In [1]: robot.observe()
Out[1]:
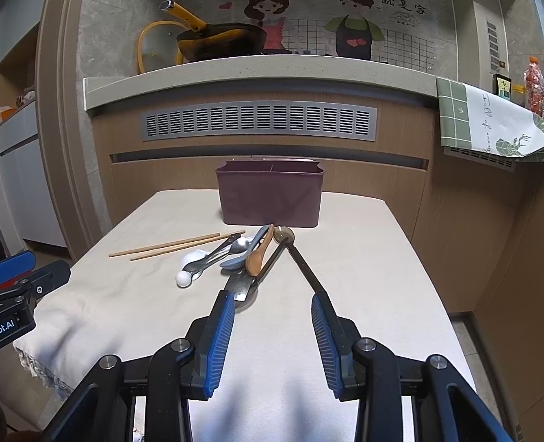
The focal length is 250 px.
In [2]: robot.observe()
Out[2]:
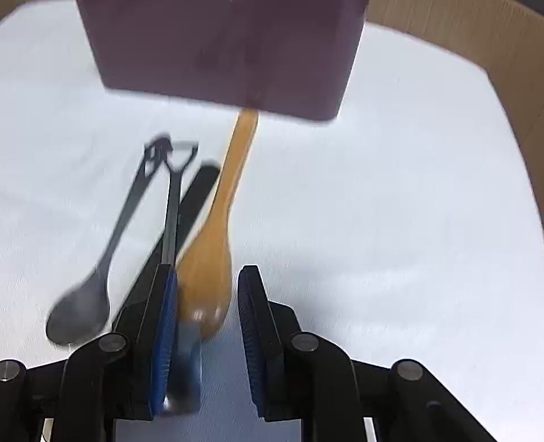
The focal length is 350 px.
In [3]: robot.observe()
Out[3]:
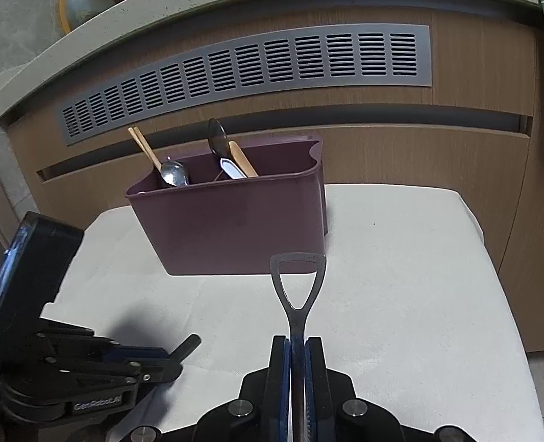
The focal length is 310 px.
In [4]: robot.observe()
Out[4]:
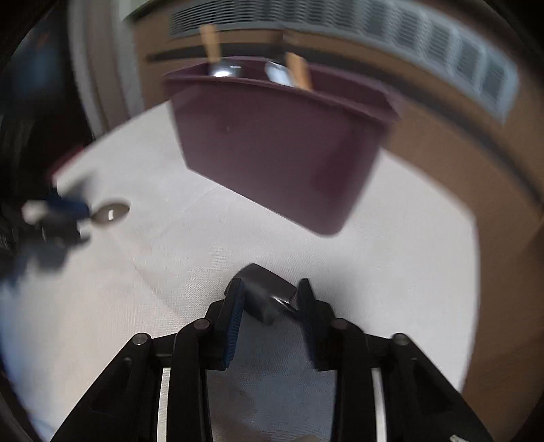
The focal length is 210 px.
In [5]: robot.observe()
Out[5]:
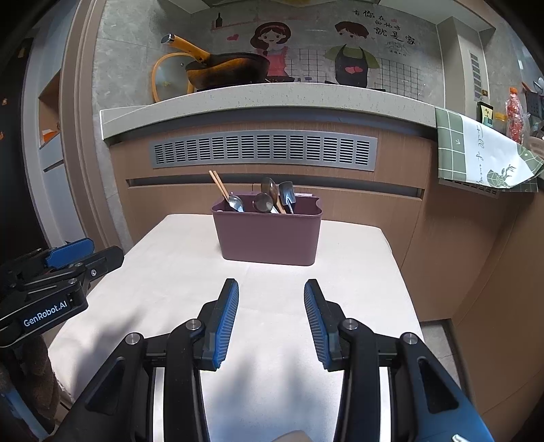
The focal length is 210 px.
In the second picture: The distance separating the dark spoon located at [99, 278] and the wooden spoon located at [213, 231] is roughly 6 cm.
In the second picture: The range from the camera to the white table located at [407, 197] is 20 cm.
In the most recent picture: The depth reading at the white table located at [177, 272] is 36 cm.
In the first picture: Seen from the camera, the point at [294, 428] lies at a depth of 15 cm.
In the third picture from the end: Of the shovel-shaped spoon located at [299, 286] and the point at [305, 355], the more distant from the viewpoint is the shovel-shaped spoon located at [299, 286].
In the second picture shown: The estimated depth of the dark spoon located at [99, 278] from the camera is 15 cm.
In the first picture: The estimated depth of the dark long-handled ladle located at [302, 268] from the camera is 34 cm.
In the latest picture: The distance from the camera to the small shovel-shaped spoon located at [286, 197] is 37 cm.
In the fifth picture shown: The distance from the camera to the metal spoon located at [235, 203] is 39 cm.
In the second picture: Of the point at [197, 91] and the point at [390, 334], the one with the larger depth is the point at [197, 91].
